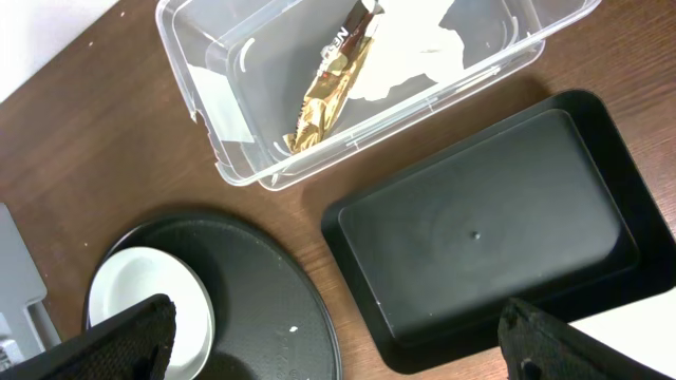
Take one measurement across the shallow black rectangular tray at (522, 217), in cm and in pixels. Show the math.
Physical span ~ 27.7 cm
Edge pixels: (361, 312), (641, 178)
Span in the image = sqrt((641 - 361)**2 + (312 - 178)**2) = 310 px
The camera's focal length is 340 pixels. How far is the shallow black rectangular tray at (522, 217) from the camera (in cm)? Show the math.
Distance from the camera = focal length * physical span / span in the image = 340 * 27.7 / 310 = 30.4 cm
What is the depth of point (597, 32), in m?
0.31
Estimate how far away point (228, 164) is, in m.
0.30
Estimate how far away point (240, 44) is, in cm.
39.4
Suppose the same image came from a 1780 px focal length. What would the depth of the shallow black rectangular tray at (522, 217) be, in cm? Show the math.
Distance from the camera = focal length * physical span / span in the image = 1780 * 27.7 / 310 = 159.1 cm
